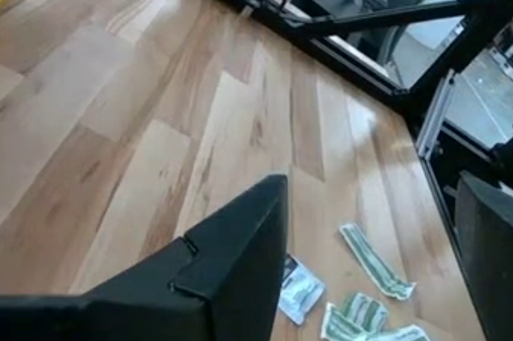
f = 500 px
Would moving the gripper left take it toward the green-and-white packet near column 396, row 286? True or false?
False
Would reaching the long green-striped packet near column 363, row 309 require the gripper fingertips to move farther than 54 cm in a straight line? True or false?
False
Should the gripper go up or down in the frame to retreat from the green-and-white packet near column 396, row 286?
Up
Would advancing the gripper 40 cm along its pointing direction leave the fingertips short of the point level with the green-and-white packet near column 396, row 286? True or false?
False
